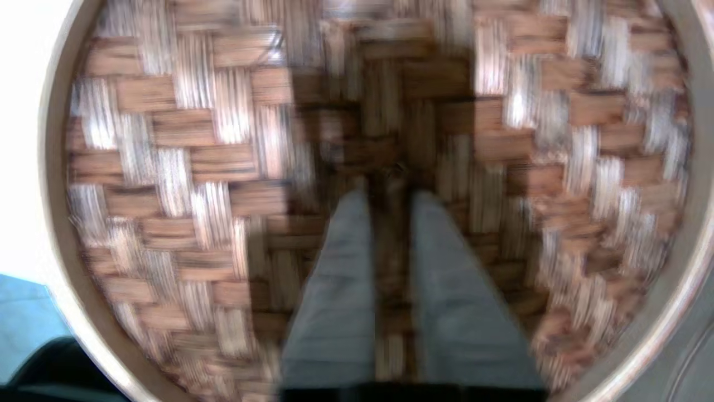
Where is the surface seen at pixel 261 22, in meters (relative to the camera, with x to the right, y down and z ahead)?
(-0.035, -0.064, 0.127)

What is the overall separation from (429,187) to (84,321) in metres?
0.160

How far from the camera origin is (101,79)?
0.130 meters

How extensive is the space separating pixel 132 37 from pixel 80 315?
0.389 ft

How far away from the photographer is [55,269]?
0.151m

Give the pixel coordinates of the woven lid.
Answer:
[194, 168]

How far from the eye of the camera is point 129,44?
0.419 ft

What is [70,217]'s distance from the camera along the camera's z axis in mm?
152

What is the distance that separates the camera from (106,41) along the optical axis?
0.418 ft

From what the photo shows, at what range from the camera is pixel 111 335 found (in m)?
0.161

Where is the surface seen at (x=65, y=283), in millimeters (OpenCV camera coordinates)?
(-125, 34, 152)

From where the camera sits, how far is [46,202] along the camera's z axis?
0.141m

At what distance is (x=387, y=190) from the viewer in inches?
5.70

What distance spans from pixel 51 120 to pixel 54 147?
11 millimetres
